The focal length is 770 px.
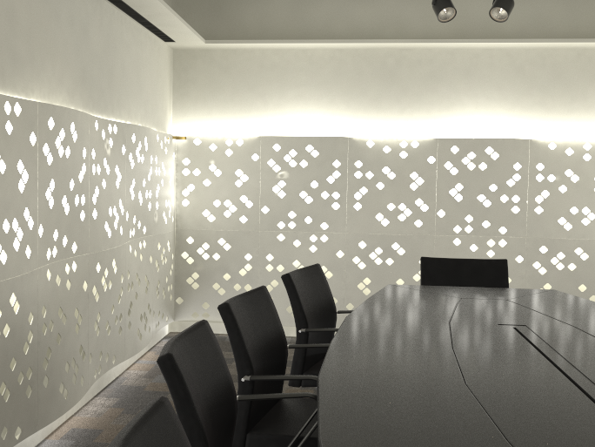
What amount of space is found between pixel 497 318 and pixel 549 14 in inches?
127

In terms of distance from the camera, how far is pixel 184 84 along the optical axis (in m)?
5.44

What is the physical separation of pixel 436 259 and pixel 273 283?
6.25 ft

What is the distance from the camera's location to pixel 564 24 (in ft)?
17.2

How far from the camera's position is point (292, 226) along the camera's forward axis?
545 cm

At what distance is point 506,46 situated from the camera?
17.1 ft

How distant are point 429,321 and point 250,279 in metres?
2.84

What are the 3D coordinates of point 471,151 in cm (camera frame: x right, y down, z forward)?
(115, -48, 518)

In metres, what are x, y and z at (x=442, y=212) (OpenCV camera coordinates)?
(1.00, -0.08, 5.37)

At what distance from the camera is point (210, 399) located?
1.85 metres

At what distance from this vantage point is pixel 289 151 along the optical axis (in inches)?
207

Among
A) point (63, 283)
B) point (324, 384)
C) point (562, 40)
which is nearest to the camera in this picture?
point (324, 384)

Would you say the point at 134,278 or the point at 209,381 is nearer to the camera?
the point at 209,381

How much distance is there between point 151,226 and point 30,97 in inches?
70.6

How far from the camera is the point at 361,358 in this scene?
206 centimetres

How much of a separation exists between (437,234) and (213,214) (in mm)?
1529

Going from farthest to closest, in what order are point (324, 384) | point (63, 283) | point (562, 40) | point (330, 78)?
point (330, 78) > point (562, 40) > point (63, 283) > point (324, 384)

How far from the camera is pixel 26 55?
298 centimetres

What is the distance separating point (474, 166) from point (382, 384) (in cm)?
375

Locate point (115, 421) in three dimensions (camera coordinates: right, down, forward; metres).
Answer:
(-0.84, 0.91, 3.52)

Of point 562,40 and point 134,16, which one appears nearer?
point 134,16

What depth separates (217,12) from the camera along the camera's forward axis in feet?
17.7

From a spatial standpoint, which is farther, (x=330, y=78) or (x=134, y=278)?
(x=330, y=78)
